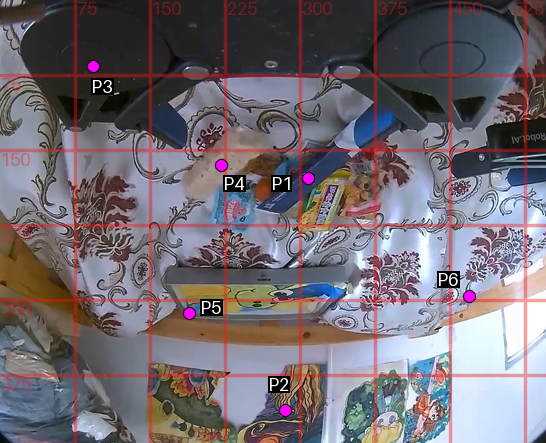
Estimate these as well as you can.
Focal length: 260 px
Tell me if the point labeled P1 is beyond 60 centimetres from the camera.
no
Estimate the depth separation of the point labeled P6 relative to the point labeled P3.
approximately 42.4 centimetres
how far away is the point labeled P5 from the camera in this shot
approximately 63.1 centimetres
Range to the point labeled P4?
approximately 26.2 centimetres
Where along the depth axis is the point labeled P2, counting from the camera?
approximately 61.2 centimetres
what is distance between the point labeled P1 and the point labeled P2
approximately 68.9 centimetres
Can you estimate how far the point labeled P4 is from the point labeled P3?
approximately 22.1 centimetres
